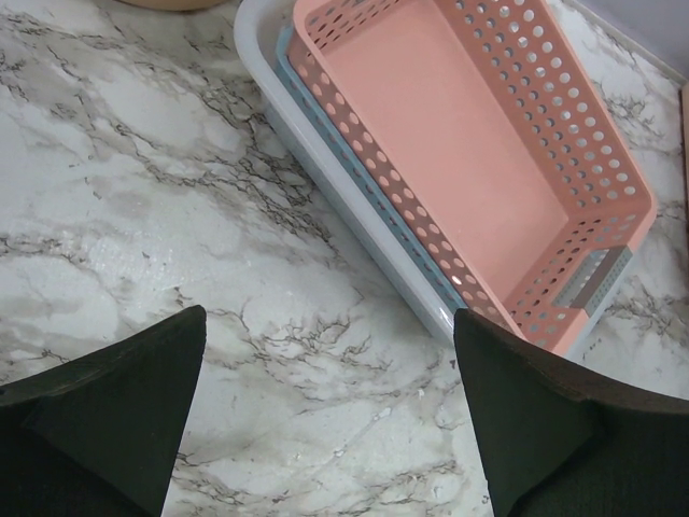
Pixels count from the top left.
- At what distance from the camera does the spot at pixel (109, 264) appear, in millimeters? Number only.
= 303
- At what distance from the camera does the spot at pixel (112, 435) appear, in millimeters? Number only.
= 90
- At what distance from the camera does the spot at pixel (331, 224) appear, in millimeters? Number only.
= 380
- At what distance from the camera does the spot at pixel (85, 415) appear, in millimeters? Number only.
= 81
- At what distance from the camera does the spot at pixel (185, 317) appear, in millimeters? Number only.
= 134
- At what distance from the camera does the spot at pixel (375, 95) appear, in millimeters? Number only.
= 357
